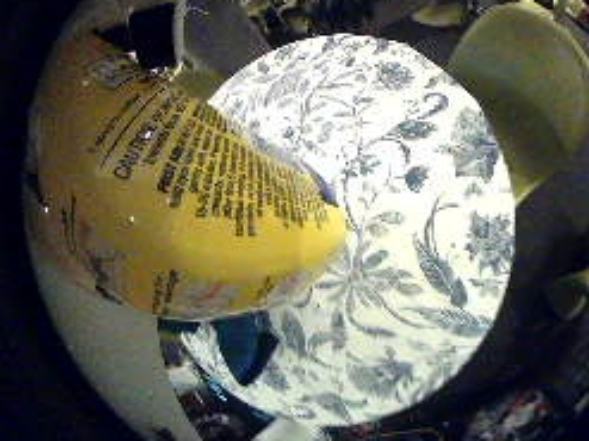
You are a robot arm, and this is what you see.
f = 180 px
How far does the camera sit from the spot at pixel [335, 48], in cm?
Close to 29.1cm.

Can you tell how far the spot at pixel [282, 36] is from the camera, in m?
Estimated at 1.822m.

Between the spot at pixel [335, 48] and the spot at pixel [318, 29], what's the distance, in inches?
Roughly 54.1in in a straight line.

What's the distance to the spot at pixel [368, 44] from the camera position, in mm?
Depth: 244mm.

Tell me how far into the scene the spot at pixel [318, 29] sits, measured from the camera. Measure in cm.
I'd say 98.8cm.

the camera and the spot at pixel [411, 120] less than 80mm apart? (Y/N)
N

